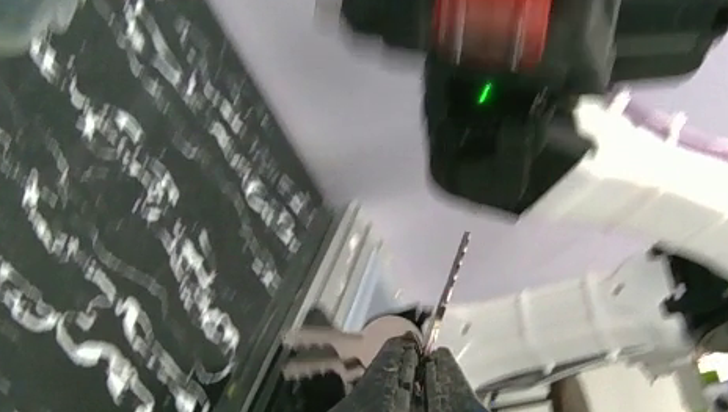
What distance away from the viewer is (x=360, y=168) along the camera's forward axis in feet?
2.671

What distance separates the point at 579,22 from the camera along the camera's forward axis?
4.14 inches

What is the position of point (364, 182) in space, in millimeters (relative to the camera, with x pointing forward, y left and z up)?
(825, -3, 27)

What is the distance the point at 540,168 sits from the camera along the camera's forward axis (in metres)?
0.309

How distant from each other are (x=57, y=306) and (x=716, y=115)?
2.072 ft

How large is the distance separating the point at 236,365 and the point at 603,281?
0.300 meters

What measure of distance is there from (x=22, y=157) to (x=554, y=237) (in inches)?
22.85

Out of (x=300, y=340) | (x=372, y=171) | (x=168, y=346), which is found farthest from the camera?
(x=372, y=171)

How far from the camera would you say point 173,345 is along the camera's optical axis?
0.501 m

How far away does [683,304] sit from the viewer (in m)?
0.448

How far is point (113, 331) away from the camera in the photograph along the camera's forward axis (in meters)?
0.457

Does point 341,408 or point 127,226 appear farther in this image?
point 127,226

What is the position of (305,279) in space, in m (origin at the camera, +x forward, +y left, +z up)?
(0.697, 0.058, -0.076)

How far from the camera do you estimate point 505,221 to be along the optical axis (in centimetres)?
81.6

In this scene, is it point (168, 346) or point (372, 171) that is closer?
point (168, 346)

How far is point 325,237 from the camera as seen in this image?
2.527ft

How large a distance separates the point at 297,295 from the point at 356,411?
0.582 meters

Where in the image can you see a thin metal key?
[451, 285]
